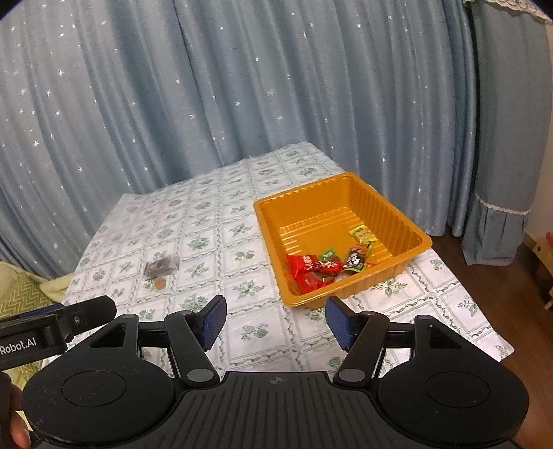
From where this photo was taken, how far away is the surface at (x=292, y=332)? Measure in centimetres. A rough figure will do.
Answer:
33 centimetres
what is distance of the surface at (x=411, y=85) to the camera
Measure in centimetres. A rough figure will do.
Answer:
91 centimetres
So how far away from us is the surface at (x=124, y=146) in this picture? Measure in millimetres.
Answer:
843 millimetres
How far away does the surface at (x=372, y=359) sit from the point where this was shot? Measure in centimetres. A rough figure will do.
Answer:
6 centimetres
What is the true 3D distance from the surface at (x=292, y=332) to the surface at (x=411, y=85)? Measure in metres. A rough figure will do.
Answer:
1.18 metres
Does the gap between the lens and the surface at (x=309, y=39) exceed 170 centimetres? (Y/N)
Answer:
N
